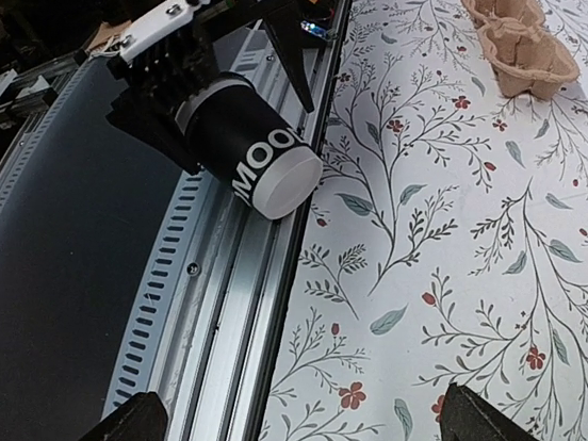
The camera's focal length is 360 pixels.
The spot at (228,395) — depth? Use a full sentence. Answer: The spot at (228,395) has a depth from the camera of 23.9 cm.
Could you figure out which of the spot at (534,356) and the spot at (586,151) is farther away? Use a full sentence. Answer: Looking at the spot at (534,356) and the spot at (586,151), the one further back is the spot at (586,151).
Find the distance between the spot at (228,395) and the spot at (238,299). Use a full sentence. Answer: Going straight from the spot at (228,395) to the spot at (238,299) covers 7.4 cm.
